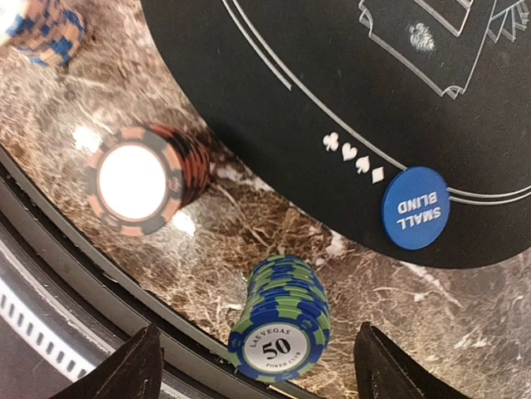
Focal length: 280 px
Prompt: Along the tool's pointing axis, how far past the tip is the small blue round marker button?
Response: 69 millimeters

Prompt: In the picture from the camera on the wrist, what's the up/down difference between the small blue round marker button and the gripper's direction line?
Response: 21 millimeters up

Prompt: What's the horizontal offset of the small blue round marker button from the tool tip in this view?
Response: 90 millimeters to the right

